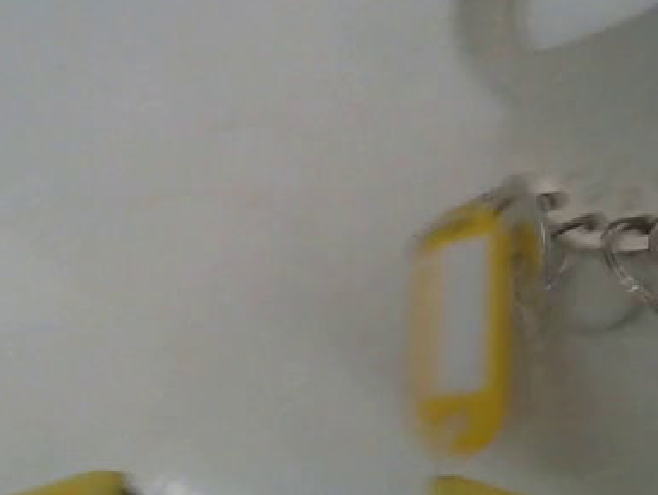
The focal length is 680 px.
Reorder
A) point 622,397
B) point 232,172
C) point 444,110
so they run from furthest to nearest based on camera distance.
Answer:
point 232,172 > point 444,110 > point 622,397

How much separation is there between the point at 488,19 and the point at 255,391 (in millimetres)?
103

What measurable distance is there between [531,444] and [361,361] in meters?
0.040

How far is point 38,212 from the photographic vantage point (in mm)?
204

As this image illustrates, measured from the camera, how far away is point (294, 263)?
167 mm

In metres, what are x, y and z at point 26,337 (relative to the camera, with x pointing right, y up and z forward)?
(-0.093, -0.028, 0.199)

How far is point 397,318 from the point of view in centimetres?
15.5

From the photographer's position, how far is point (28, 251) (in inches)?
8.01

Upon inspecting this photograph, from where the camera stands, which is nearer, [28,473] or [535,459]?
[535,459]

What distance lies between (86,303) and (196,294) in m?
0.038

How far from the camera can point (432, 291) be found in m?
0.145

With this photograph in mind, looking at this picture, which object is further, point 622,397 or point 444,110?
point 444,110

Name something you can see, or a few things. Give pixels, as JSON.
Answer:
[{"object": "keyring", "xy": [461, 325]}]

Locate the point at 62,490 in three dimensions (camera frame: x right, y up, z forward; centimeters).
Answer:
(-3.3, -3.1, 8.1)

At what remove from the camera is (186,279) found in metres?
0.179

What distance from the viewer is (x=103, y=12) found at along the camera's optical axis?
0.207m

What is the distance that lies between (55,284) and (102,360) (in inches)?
1.16

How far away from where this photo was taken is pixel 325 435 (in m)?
0.157
